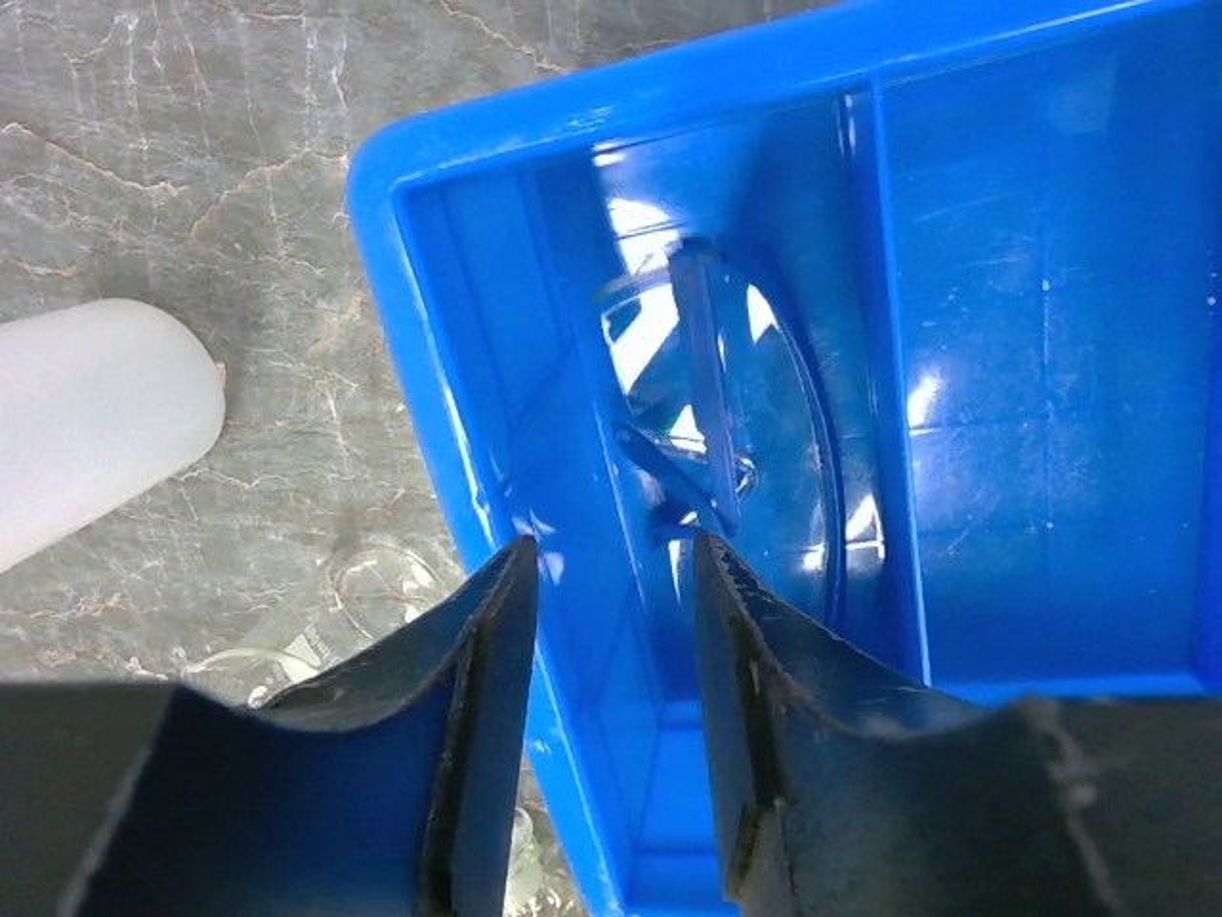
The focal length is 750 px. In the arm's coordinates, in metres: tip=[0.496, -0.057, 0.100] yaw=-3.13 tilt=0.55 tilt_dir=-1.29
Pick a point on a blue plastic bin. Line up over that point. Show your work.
Blue plastic bin: at (974, 190)
Going straight down, the gripper lands at: (657, 436)
Gap right in the image ~ 0.077 m
Gap up in the image ~ 0.067 m
Image right, in the arm's axes = (cos(yaw), sin(yaw)) = (cos(-3.13), sin(-3.13)) = (-1.000, -0.012)
Image up, in the arm's axes = (-sin(yaw), cos(yaw)) = (0.012, -1.000)
Move = gap right * image right + gap up * image up = 0.077 * (-1.000, -0.012) + 0.067 * (0.012, -1.000) = (-0.076, -0.068) m
Goal = tip + move = (0.496, -0.057) + (-0.076, -0.068) = (0.420, -0.125) m
Distance to move = sqrt((-0.076)**2 + (-0.068)**2) = 0.102 m
Lined up before moving (within 0.02 m)? 0.102 >= 0.02, so no
